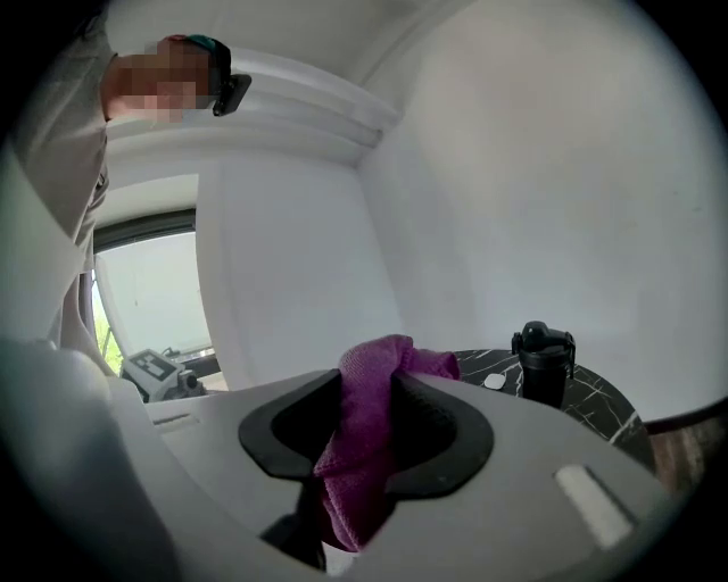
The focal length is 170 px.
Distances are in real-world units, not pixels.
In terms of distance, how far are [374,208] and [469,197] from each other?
64.0 centimetres

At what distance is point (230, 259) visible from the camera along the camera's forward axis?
602mm

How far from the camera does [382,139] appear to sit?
0.949m

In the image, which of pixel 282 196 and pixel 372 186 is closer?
pixel 282 196

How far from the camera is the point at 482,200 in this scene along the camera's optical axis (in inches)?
25.09

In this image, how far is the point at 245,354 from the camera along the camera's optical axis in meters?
0.573

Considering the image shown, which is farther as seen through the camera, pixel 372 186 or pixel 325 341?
pixel 372 186

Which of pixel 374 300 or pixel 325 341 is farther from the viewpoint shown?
pixel 374 300

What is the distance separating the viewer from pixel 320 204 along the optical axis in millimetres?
937

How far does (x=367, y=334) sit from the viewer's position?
3.158 feet

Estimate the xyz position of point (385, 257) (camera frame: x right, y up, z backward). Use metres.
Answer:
(0.120, 0.198, -1.160)

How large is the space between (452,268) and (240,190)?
112.9cm

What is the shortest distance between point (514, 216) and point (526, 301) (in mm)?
363

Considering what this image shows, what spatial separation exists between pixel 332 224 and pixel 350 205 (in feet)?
0.774

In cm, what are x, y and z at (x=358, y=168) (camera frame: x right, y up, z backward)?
(-6.7, 91.1, -117.7)

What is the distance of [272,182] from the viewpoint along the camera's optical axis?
0.770 m

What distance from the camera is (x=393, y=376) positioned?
0.096 m

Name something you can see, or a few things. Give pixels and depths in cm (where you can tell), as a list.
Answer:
- cloth (375, 364): 10.1 cm
- bottle (544, 362)
